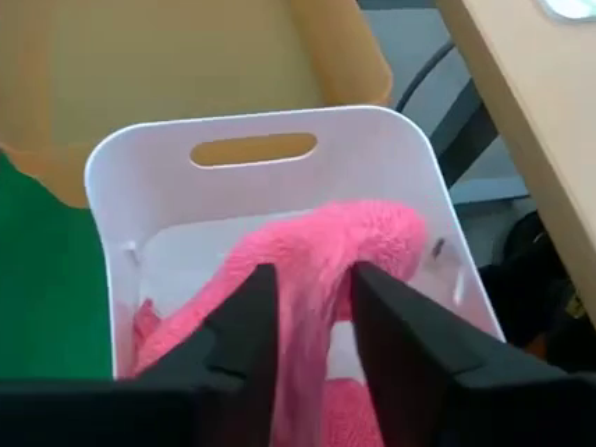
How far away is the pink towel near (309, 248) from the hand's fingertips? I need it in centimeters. 1.1
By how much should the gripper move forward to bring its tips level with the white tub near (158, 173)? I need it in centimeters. 10.0
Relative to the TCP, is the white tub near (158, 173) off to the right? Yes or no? no
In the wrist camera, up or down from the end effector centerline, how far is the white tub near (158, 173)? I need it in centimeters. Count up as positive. 0.1
